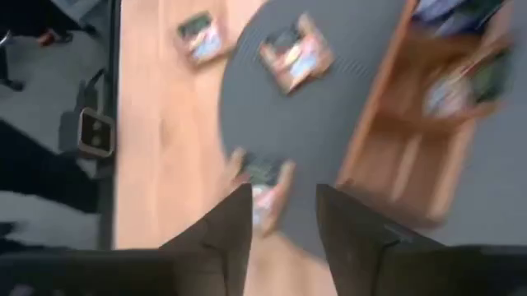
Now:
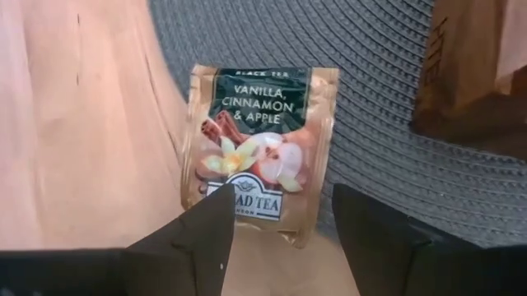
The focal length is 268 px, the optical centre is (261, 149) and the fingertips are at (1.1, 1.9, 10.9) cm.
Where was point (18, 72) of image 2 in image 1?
[155, 142]
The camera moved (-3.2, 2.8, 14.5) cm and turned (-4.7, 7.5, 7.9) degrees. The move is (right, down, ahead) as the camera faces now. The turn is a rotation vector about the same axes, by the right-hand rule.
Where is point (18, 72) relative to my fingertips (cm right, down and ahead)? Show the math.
Same point in image 1: (155, 142)
Lens distortion: small
Without the rotation = (155, 142) rotated by (4.7, -7.5, -7.9) degrees = (110, 137)
Parallax in x = 110 - 18 = 92 px
Pixels from centre = 110 - 261 = -151 px
Depth = (focal length * move right - pixels from centre * move ahead) / parallax = (268 * (-3.2) - (-151) * 14.5) / 92 = (-857.6 - (-2189.5)) / 92 = 1331.9 / 92 = 14.5 cm
Right of the camera ~ -13.3 cm
Down from the camera ~ -4.2 cm
From the fingertips = (right, down, depth) - fingertips = (-13.3, -4.2, 14.5) - (1.1, 1.9, 10.9) = (-14.4, -6.1, 3.6) cm
Would closing now pinch that exact spot? no
